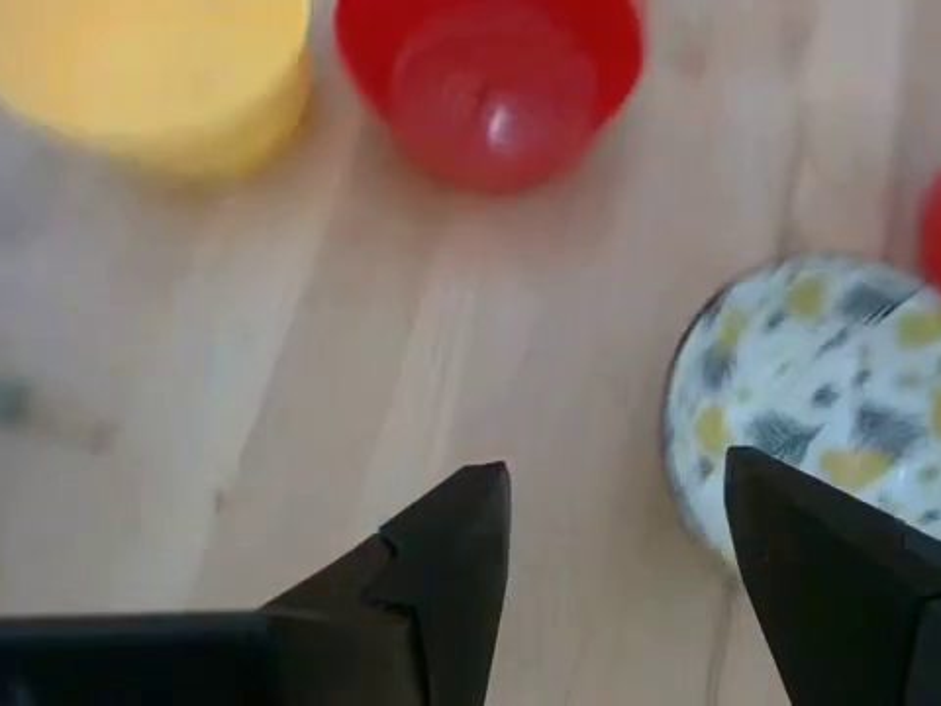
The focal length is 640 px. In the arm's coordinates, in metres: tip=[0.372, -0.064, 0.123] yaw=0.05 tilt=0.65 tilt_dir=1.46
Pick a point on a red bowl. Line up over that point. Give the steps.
Red bowl: at (495, 79)
Where the gripper would land: (538, 512)
Gap right in the image ≈ -0.022 m
Gap up in the image ≈ 0.182 m
Image right, in the arm's axes = (cos(yaw), sin(yaw)) = (cos(0.05), sin(0.05)) = (0.999, 0.050)
Image up, in the arm's axes = (-sin(yaw), cos(yaw)) = (-0.050, 0.999)
Move = gap right × image right + gap up × image up = -0.022 × (0.999, 0.050) + 0.182 × (-0.050, 0.999) = (-0.031, 0.181) m
Target = tip + move = (0.372, -0.064) + (-0.031, 0.181) = (0.341, 0.117) m
Distance to move = √((-0.031)² + 0.181²) = 0.184 m
Lined up to begin with (within 0.02 m)? 0.184 ≥ 0.02, so no
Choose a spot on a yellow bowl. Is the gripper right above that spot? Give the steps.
Yellow bowl: at (163, 81)
Where the gripper would land: (538, 512)
Gap right in the image ≈ -0.158 m
Gap up in the image ≈ 0.170 m
Image right, in the arm's axes = (cos(yaw), sin(yaw)) = (cos(0.05), sin(0.05)) = (0.999, 0.050)
Image up, in the arm's axes = (-sin(yaw), cos(yaw)) = (-0.050, 0.999)
Move = gap right × image right + gap up × image up = -0.158 × (0.999, 0.050) + 0.170 × (-0.050, 0.999) = (-0.166, 0.162) m
Target = tip + move = (0.372, -0.064) + (-0.166, 0.162) = (0.206, 0.098) m
Distance to move = √((-0.166)² + 0.162²) = 0.232 m
Lined up (within 0.02 m)? 0.232 ≥ 0.02, so no
